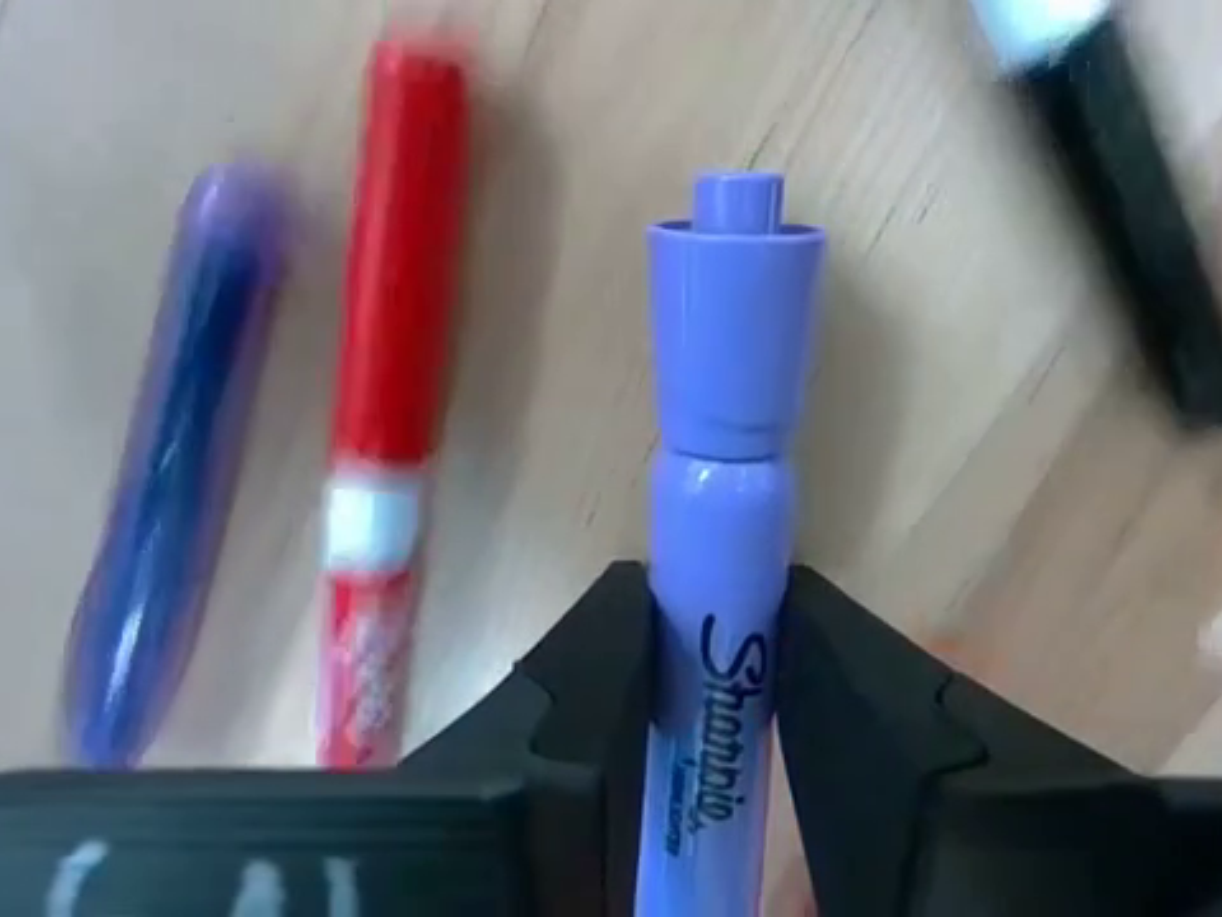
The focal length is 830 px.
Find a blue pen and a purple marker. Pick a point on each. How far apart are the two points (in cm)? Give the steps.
Blue pen: at (136, 625), depth ≈ 10.6 cm
Purple marker: at (734, 263), depth ≈ 7.7 cm
Offset across the image ≈ 8.4 cm
Depth offset = 10.6 - 7.7 = 2.9 cm
Straight-line distance = sqrt(offset across the image^2 + depth offset^2) = sqrt(8.4^2 + 2.9^2) = 8.9 cm
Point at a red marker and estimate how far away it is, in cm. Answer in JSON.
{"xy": [413, 143], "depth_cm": 8.3}
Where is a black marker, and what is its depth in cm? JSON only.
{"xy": [1057, 36], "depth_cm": 7.7}
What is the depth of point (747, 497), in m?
0.08
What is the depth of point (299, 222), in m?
0.09
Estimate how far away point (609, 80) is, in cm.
8.8
